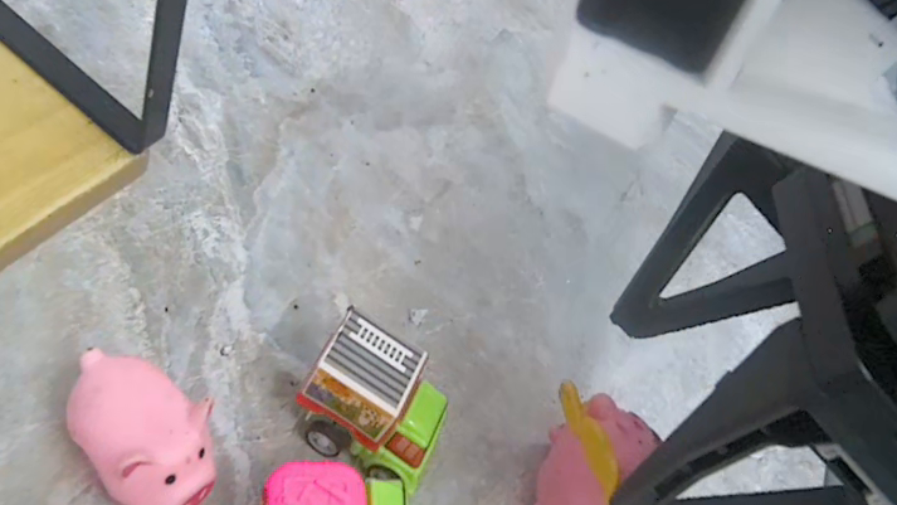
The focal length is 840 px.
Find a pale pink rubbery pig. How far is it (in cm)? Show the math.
Pixel: (133, 423)
Edges: (68, 400), (215, 474)
Apparent size = √((215 - 68)² + (474 - 400)²) = 165 px
Real size ≈ 4.5 cm
Distance = focal length · real size / apparent size = 840 · 4.5 / 165 = 22.9 cm
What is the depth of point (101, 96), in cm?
30.3
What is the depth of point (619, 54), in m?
0.17
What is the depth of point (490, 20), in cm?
44.5
